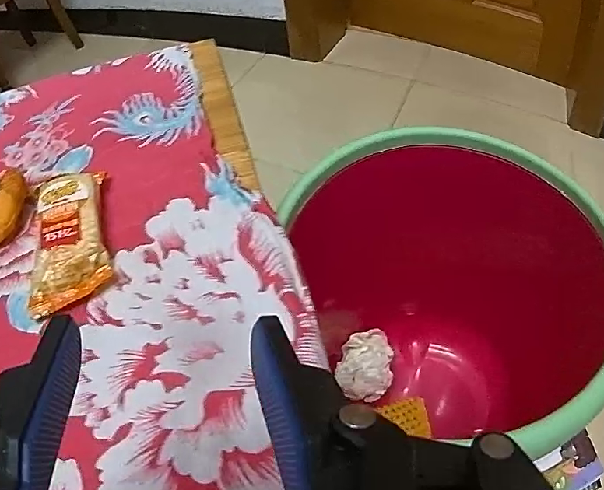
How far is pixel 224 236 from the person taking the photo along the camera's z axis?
267 millimetres

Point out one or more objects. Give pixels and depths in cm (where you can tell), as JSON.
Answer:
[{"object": "magazine", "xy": [579, 464]}, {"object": "red bin", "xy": [447, 141], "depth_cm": 35.3}, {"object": "paper wad", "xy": [365, 365], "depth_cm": 46.5}]

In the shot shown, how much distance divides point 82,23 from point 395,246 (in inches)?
73.60

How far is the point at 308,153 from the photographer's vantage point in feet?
3.816

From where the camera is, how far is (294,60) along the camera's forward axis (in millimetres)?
1444

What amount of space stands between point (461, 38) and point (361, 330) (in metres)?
1.232

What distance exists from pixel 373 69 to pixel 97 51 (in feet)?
3.462

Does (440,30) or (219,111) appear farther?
(440,30)

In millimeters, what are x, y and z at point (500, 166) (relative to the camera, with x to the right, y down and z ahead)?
(157, -56, 346)

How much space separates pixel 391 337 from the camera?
0.497 m

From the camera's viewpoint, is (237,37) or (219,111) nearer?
(219,111)

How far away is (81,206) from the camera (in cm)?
25.9

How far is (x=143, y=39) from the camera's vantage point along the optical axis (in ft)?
5.362

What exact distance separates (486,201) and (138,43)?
163.0 centimetres

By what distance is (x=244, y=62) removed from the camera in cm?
145.5

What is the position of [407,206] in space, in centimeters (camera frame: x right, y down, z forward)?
(8.8, -3.0, 38.8)

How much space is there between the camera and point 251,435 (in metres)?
0.195

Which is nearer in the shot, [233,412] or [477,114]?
[233,412]
